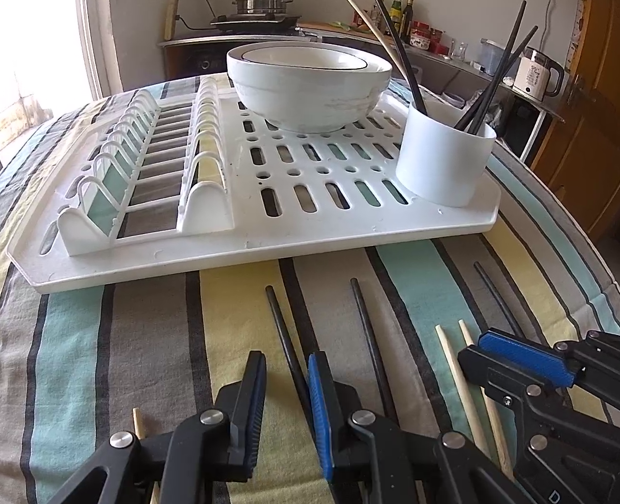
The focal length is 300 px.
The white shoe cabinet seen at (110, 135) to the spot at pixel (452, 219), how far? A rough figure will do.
no white shoe cabinet in view
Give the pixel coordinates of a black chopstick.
(285, 333)
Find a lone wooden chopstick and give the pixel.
(138, 422)
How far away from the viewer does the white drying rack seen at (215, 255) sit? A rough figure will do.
14 cm
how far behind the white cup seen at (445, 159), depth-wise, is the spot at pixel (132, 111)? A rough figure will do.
9 cm
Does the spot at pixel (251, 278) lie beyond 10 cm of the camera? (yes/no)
yes
